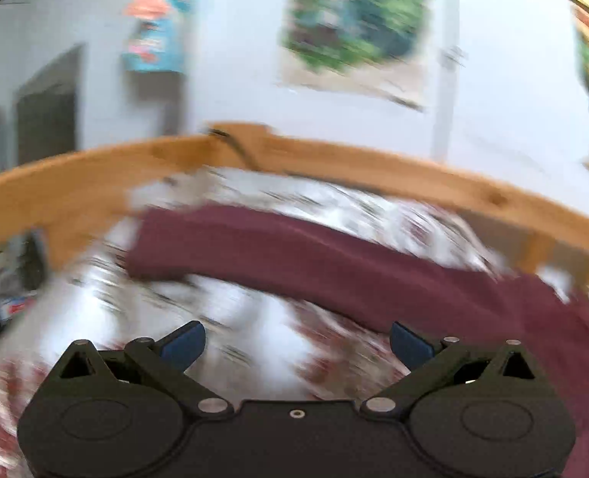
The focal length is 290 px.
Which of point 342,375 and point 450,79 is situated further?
point 450,79

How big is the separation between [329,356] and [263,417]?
0.533 ft

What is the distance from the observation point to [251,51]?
0.474 m

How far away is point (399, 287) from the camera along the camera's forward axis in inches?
10.47

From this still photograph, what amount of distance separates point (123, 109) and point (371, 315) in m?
0.786

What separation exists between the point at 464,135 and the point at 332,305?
391mm

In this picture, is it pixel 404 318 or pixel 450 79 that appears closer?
pixel 404 318

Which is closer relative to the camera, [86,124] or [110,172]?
[110,172]

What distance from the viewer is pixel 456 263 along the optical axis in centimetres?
34.1

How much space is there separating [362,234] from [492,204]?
0.805ft

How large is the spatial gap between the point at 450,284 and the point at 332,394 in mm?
201

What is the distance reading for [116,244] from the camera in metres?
0.234

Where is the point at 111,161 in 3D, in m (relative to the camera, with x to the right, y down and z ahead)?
(-0.205, -0.089, 0.267)

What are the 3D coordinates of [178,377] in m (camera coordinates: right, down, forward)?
(-0.033, 0.038, 0.069)

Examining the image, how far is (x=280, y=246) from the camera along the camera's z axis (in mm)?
240

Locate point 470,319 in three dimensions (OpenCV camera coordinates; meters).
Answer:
(0.194, 0.087, 0.265)

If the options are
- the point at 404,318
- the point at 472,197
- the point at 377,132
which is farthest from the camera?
the point at 377,132

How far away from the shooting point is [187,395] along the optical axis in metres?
0.061

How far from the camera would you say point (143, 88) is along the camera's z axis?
58.5cm

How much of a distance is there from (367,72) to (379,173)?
0.614 feet

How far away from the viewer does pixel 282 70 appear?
0.470m

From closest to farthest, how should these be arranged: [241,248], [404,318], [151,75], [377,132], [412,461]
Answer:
[412,461] < [241,248] < [404,318] < [377,132] < [151,75]

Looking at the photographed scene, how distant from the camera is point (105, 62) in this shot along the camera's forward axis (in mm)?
602
